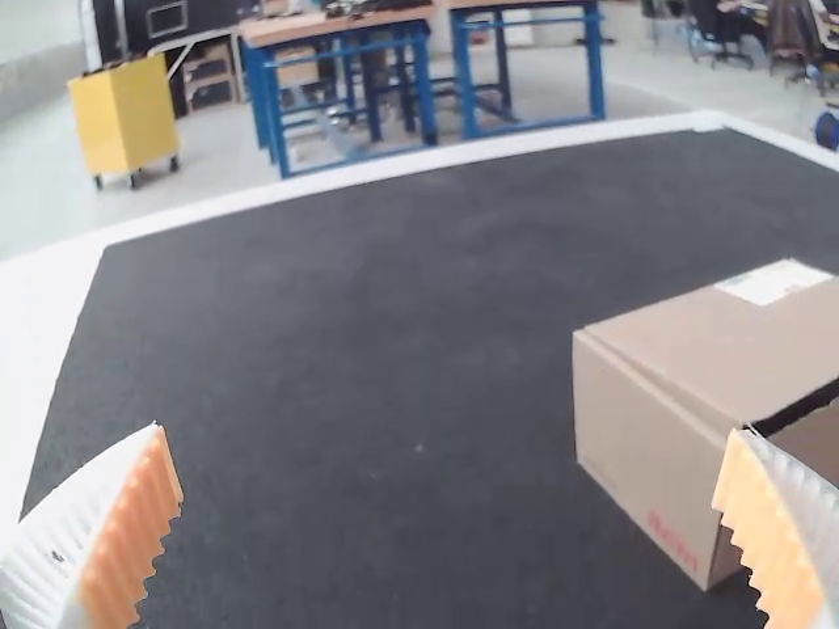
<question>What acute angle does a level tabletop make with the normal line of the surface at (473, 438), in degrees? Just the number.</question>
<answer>90</answer>
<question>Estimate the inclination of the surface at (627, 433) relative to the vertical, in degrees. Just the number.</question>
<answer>0</answer>
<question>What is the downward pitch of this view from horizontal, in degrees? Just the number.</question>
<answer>27</answer>
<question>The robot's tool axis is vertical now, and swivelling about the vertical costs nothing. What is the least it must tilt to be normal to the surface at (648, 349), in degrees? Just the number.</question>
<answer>4</answer>
